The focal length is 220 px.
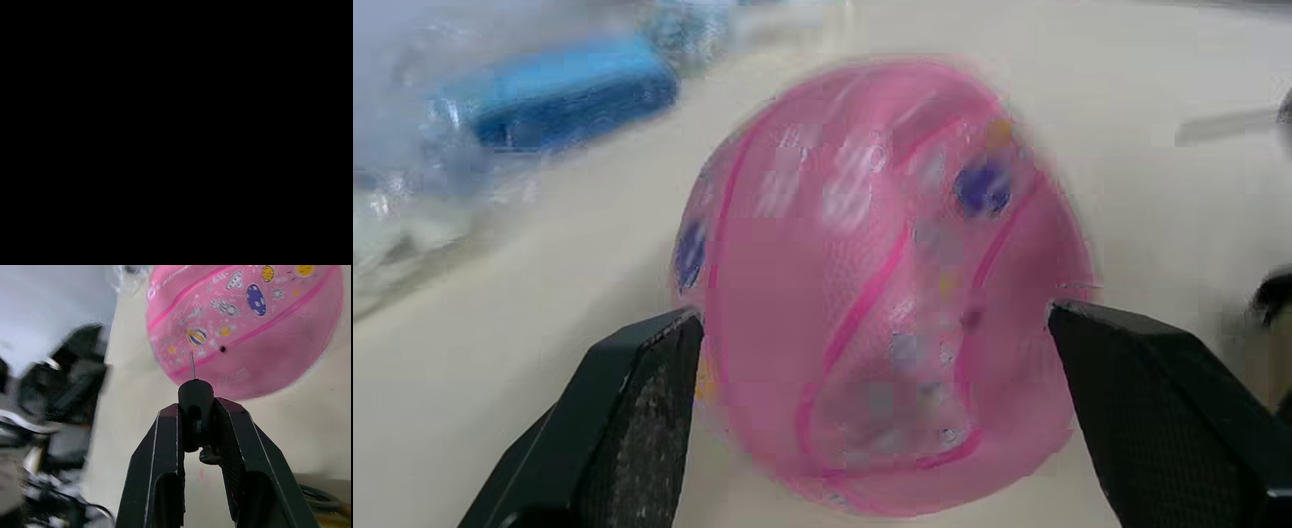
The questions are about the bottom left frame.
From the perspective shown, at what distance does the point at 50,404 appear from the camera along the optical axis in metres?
0.206

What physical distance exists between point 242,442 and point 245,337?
13.6cm

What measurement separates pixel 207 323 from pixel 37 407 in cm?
17.7

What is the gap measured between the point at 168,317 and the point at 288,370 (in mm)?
108

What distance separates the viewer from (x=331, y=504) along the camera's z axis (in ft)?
0.555

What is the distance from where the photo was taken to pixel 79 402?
0.209m

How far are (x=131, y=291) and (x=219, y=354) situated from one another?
0.557 metres

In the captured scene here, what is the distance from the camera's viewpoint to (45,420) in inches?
8.22

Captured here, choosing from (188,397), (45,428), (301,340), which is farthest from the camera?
(45,428)

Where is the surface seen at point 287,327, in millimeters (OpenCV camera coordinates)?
(79, -48, 151)

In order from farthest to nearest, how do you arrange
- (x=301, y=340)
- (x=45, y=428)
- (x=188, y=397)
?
(x=45, y=428)
(x=301, y=340)
(x=188, y=397)

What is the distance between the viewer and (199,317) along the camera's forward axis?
18.9 cm

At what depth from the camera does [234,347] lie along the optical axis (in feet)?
0.615

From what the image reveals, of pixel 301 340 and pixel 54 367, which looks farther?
pixel 54 367

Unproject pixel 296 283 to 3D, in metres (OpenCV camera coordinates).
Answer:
(0.075, -0.070, 0.132)

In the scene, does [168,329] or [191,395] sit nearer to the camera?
[191,395]

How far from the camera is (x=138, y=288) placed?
604 millimetres

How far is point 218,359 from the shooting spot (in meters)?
0.198

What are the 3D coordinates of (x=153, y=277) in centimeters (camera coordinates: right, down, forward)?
(-1.9, -10.2, 18.5)

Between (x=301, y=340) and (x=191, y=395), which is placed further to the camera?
(x=301, y=340)

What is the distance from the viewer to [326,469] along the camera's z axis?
7.25 inches

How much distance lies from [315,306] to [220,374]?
0.090 meters
